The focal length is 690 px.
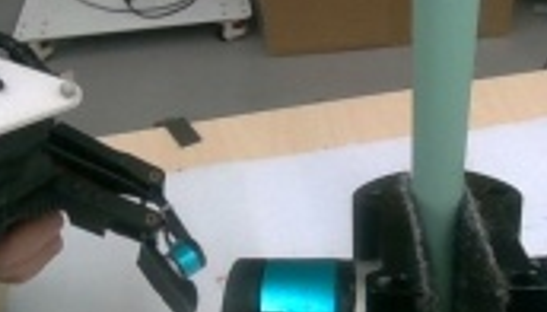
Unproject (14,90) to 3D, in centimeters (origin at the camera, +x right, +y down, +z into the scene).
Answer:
(-9.5, -2.4, 27.3)

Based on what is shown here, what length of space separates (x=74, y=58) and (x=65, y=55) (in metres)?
0.036

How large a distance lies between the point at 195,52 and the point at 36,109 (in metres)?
1.815

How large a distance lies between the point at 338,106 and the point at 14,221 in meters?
0.395

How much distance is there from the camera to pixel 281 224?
0.523 m

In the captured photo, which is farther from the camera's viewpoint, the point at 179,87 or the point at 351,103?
the point at 179,87

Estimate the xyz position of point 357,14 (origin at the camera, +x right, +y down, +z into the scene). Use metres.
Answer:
(0.243, -0.396, 1.962)

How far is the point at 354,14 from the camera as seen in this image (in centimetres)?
196.2

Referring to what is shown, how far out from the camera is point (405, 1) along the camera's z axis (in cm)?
194.3

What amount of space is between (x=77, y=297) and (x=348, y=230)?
0.193m

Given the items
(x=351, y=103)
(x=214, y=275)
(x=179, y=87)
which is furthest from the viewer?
(x=179, y=87)

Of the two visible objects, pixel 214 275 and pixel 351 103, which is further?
pixel 351 103

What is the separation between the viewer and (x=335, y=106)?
2.200ft

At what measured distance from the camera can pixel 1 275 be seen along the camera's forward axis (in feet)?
1.205

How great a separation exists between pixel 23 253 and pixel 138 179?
7.3 cm

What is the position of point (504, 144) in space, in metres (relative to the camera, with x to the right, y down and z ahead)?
(0.198, -0.010, 0.575)

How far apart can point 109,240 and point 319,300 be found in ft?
1.517

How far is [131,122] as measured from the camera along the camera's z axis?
179.8cm

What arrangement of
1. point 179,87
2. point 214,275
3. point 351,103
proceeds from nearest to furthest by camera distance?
point 214,275
point 351,103
point 179,87

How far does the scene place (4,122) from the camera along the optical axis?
10.52 inches

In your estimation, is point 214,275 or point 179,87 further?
point 179,87

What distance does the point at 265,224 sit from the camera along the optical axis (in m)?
0.525

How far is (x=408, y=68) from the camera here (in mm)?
1914
